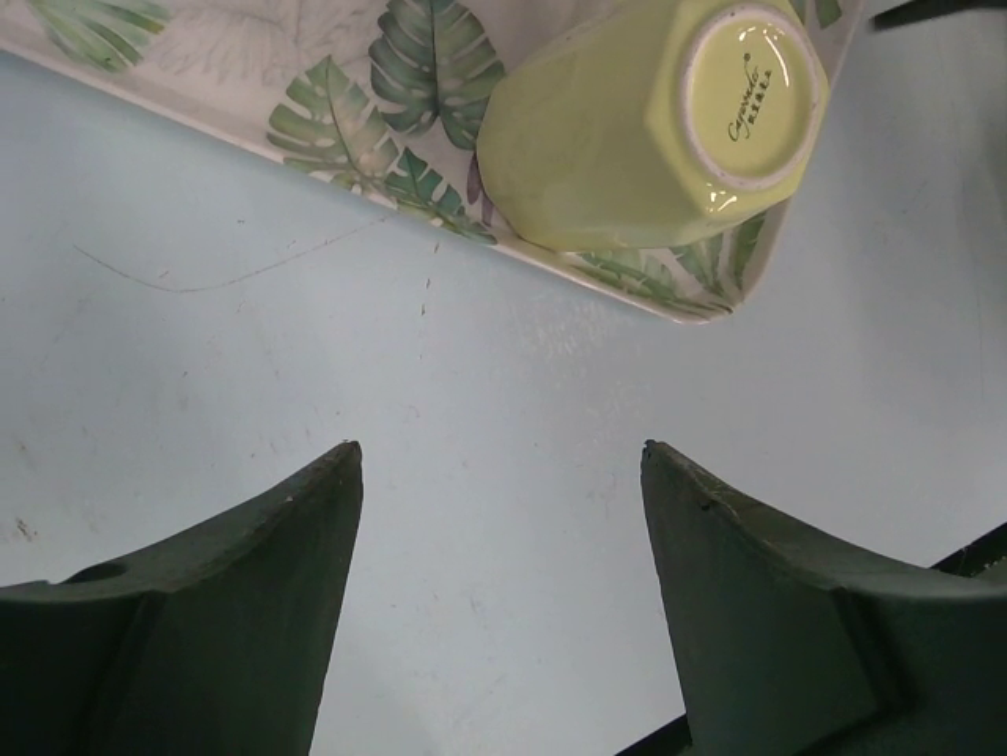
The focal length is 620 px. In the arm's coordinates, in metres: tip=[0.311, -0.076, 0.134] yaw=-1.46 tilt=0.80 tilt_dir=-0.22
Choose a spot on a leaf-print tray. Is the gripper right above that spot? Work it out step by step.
Leaf-print tray: pixel (357, 93)
Going straight down, the gripper lands at: (414, 387)
Error right in the image ≈ -0.020 m
Error up in the image ≈ 0.116 m
Image right, in the arm's axes = (cos(yaw), sin(yaw)) = (cos(-1.46), sin(-1.46)) = (0.111, -0.994)
Image up, in the arm's axes = (-sin(yaw), cos(yaw)) = (0.994, 0.111)
Move = error right × image right + error up × image up = -0.020 × (0.111, -0.994) + 0.116 × (0.994, 0.111) = (0.113, 0.033) m
Target = tip + move = (0.311, -0.076) + (0.113, 0.033) = (0.424, -0.043) m
Distance to move = √(0.113² + 0.033²) = 0.118 m
Lined up (within 0.02 m)? 0.118 ≥ 0.02, so no
